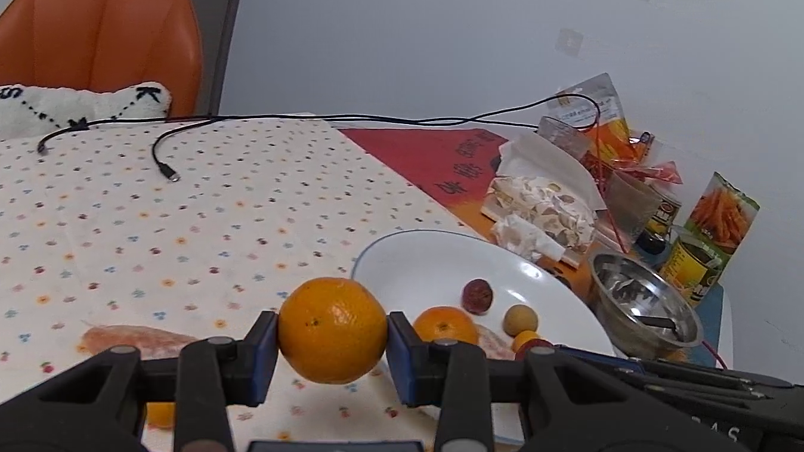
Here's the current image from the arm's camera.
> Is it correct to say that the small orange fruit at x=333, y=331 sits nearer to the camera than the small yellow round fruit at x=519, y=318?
yes
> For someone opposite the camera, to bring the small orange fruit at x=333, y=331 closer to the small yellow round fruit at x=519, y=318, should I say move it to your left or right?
left
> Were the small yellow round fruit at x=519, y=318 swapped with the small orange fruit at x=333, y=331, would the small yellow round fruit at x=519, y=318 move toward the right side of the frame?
no
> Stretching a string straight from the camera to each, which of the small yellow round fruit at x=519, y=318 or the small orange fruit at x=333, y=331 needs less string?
the small orange fruit
